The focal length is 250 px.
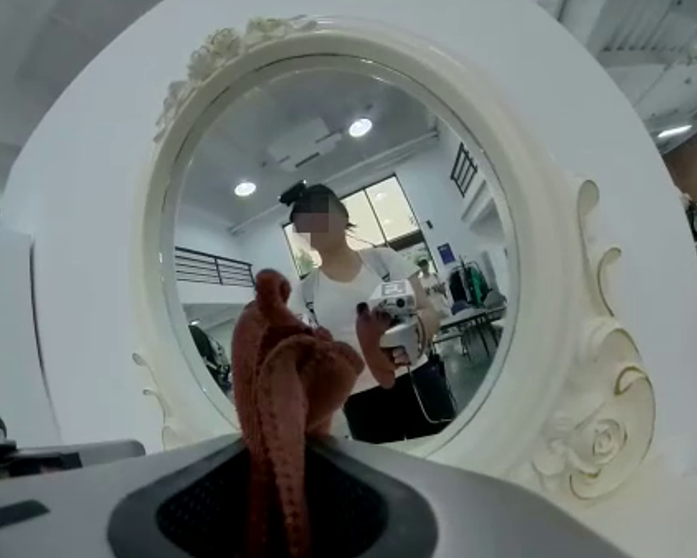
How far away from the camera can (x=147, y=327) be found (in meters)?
0.281

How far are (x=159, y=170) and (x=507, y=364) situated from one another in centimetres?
52.3

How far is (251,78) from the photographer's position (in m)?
0.322

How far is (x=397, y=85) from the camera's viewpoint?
0.933 feet

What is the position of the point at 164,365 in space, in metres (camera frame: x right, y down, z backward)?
(-0.256, 0.122, -0.275)

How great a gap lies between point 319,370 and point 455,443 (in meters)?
0.213

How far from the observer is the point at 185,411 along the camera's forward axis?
26.5 centimetres

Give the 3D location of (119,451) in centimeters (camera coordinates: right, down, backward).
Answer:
(-15.7, 12.5, -10.4)

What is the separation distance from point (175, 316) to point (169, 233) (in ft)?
0.470

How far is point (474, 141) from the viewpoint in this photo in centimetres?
24.8

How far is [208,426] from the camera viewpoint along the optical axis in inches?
10.41

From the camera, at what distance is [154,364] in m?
0.275

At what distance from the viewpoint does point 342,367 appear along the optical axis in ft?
0.352

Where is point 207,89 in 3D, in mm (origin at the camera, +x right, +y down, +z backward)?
(-199, -307, -303)

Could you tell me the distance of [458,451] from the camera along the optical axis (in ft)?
0.700
